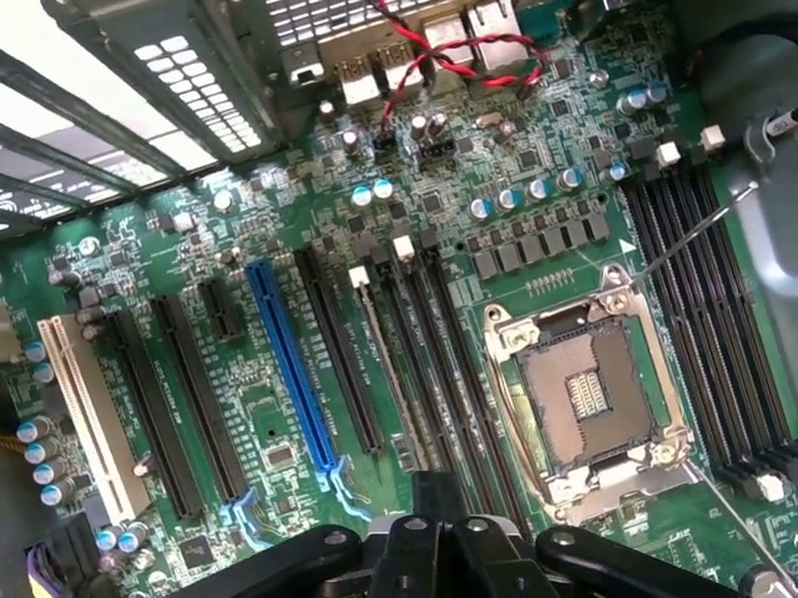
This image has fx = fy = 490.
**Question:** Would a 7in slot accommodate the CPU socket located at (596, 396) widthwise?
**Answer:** Yes.

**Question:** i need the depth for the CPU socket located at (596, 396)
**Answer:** Around 0.218m.

